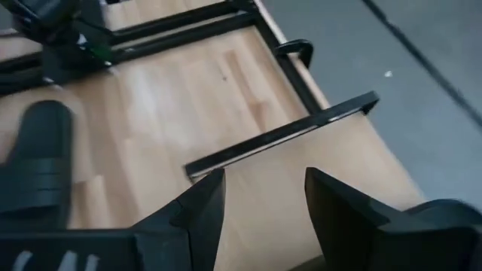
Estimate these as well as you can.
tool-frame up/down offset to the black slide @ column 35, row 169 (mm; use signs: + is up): -105
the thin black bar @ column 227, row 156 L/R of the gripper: left
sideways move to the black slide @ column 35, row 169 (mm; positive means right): -299
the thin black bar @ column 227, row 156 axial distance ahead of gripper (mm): 112
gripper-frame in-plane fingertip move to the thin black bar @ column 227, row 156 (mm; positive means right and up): -28, -43
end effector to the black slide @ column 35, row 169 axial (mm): 199
